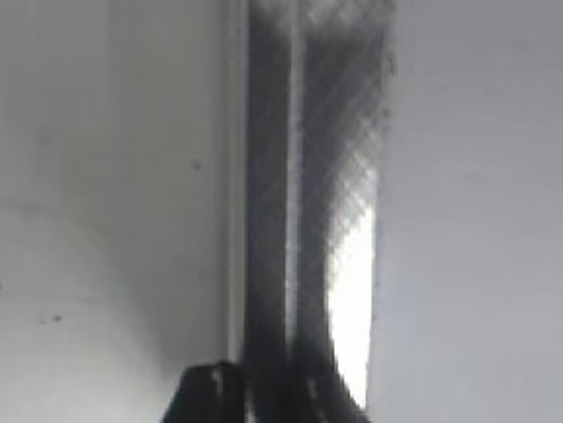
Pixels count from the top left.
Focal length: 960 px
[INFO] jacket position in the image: Jacket not visible
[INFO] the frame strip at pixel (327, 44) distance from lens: 11.0 cm
